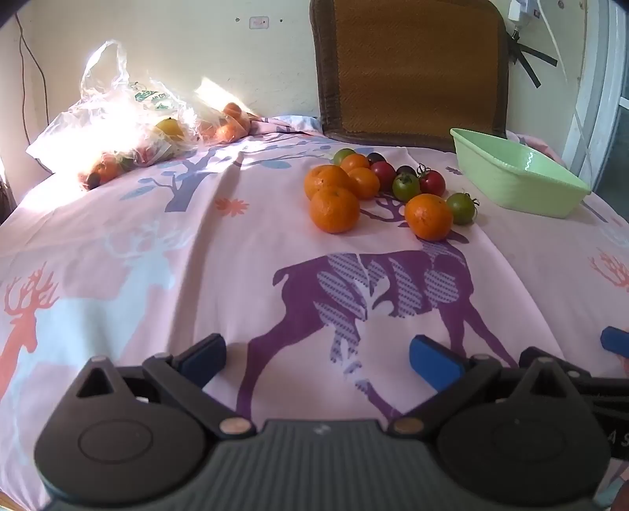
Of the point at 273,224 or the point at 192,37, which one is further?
the point at 192,37

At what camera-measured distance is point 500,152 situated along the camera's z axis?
1.211ft

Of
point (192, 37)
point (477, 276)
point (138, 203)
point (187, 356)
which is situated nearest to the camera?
point (187, 356)

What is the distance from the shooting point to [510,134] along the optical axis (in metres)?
0.489

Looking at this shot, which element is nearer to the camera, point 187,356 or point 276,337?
point 187,356

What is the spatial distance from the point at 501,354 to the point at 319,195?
6.70 inches

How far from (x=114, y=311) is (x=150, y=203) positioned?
0.146 metres

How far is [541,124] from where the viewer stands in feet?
1.600

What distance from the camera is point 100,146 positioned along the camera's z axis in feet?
1.072

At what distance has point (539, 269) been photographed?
0.679 feet

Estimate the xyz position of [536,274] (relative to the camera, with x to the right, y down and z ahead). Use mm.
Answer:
(183, 3, 202)

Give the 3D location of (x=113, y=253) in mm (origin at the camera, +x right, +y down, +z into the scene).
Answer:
(-175, -14, 200)

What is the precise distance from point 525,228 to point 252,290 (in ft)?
0.907

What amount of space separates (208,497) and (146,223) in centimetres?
25.6

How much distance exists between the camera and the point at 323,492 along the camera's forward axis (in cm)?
4.1

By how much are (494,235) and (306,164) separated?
0.226m

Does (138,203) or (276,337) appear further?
(138,203)

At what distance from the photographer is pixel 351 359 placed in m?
0.148

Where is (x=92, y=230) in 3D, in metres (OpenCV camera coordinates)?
(-0.229, -0.040, 0.225)

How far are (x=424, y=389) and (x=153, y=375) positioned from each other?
0.406 feet

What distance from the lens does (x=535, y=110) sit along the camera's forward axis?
1.534 feet

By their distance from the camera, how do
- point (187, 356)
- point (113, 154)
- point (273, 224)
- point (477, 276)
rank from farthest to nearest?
point (113, 154), point (273, 224), point (477, 276), point (187, 356)

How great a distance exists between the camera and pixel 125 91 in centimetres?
30.9
